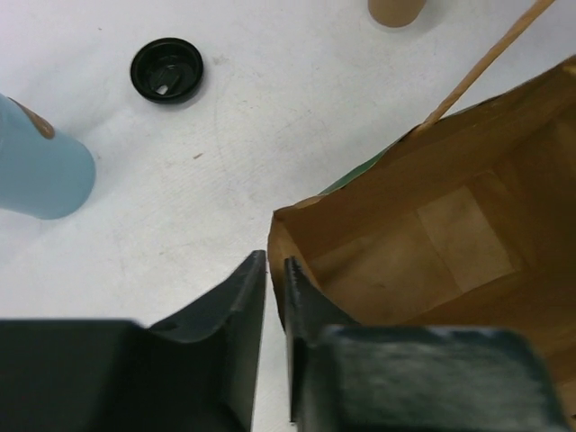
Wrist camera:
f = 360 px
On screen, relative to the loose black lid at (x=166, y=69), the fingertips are lower.
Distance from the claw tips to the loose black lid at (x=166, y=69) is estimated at 38.8 centimetres.
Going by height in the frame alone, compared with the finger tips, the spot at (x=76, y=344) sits lower.
